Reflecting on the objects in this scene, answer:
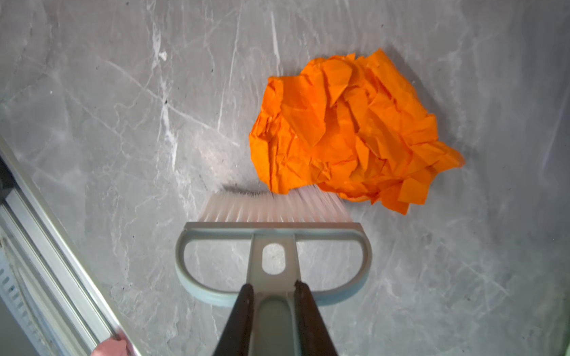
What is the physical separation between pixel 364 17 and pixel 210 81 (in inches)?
4.49

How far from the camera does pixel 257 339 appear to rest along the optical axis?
0.068 m

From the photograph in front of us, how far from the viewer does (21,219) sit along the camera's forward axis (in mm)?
239

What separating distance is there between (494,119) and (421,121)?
0.049 meters

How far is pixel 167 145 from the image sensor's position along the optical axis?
0.613 feet

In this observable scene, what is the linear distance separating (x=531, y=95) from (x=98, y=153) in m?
0.321

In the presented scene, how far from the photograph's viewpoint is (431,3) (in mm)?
136

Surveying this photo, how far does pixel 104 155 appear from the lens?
201mm

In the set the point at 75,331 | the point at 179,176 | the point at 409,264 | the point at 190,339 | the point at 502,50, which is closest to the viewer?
the point at 502,50

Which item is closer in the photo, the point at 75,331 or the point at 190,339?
the point at 190,339

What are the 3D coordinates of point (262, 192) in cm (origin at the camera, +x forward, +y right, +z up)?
(17.8, -1.8, -1.0)

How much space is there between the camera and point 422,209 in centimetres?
15.9

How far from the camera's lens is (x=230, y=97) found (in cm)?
16.9

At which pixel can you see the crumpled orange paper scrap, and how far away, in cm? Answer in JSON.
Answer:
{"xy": [347, 134], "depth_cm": 14.2}

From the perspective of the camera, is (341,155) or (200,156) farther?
(200,156)

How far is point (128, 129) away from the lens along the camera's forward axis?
0.191 m

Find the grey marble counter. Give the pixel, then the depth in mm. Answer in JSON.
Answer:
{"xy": [97, 73], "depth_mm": 187}

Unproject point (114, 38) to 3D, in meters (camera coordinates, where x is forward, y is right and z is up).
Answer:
(0.178, -0.142, 0.109)

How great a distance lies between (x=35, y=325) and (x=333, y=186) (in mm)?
374
